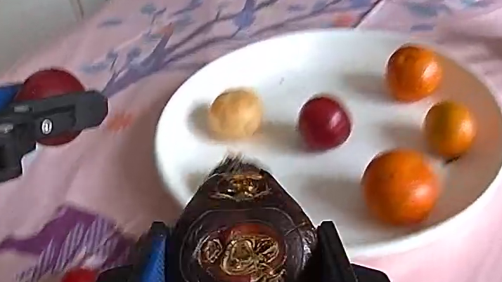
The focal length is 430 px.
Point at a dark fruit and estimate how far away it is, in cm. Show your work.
Location: (325, 123)
Opposite edges: (311, 98), (335, 147)
Size in pixels = √((335 − 311)² + (147 − 98)²) = 55 px
Real size ≈ 3.8 cm
Distance = focal length × real size ÷ size in pixels = 430 × 3.8 ÷ 55 = 29.7 cm
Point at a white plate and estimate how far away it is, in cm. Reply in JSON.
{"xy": [290, 69], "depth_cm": 40.3}
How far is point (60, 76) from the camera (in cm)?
20.3
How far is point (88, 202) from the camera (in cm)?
31.8
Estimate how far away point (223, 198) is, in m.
0.116
